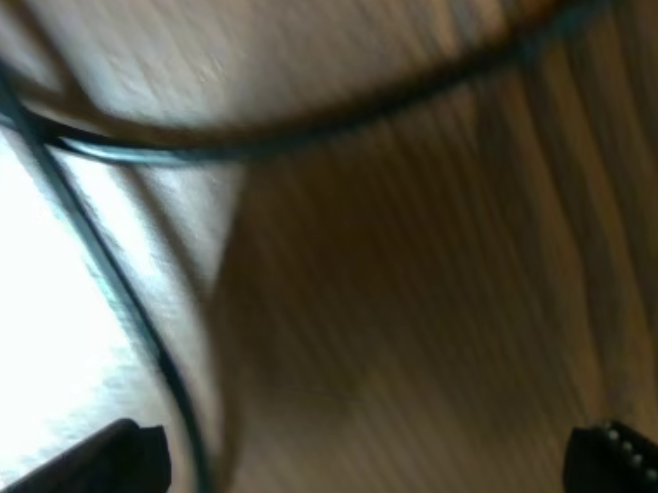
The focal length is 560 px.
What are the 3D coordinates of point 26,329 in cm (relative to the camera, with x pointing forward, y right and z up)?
(11.4, -5.9, -1.6)

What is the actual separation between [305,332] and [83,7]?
0.071m

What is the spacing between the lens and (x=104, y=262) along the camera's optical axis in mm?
110

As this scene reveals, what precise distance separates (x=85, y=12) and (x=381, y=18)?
0.049 meters

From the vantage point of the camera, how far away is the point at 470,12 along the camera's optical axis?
0.323ft

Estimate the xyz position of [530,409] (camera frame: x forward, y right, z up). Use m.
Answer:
(0.127, 0.047, -0.038)

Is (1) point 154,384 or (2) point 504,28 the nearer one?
(2) point 504,28

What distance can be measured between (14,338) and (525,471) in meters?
0.117

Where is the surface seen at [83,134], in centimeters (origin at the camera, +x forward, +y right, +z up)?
(10.2, -4.3, 2.0)

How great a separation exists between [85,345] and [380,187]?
67 mm

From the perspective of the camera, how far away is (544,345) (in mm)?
121

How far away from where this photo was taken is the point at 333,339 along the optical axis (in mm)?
118

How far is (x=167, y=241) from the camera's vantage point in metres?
0.110

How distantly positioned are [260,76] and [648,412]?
0.117 meters

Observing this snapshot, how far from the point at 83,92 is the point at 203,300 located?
0.043 meters

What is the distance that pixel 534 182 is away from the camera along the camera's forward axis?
109 millimetres

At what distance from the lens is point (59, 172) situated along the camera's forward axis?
104 mm

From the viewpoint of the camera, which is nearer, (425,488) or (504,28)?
(504,28)

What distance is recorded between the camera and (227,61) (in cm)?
9.9

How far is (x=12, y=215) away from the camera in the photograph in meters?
0.107

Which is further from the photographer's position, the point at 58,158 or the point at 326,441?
the point at 326,441
